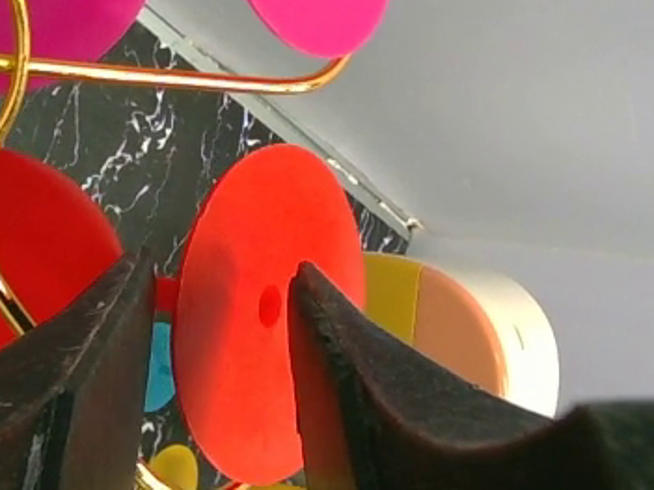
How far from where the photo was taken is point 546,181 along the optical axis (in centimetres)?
80.8

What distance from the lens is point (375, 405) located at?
79mm

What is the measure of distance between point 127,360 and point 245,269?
0.044 meters

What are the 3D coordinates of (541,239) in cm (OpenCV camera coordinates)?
(27.1, -0.9, 98.1)

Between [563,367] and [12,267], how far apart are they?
85.1 centimetres

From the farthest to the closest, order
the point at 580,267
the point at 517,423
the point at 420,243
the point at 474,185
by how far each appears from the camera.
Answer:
the point at 420,243, the point at 580,267, the point at 474,185, the point at 517,423

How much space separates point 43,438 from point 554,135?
0.686 meters

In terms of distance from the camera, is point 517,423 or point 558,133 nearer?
point 517,423

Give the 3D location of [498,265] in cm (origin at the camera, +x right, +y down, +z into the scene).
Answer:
(22.5, 2.5, 101.6)

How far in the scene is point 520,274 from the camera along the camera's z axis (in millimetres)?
999

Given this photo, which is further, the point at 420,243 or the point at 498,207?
the point at 420,243

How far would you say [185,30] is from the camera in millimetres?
605

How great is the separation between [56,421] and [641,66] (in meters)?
0.570

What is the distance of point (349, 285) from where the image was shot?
187 millimetres

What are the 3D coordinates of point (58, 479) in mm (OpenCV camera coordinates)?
(-26, 23, 70)

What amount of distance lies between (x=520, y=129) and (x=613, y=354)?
352 millimetres

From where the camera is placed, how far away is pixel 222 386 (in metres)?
0.148

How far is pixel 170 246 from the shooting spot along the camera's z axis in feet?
2.041

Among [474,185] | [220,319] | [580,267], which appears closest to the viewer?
[220,319]

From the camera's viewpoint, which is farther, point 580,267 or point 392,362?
point 580,267

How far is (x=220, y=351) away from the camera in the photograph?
0.483 feet

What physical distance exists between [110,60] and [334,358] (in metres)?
0.503

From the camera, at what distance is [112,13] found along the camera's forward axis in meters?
0.202
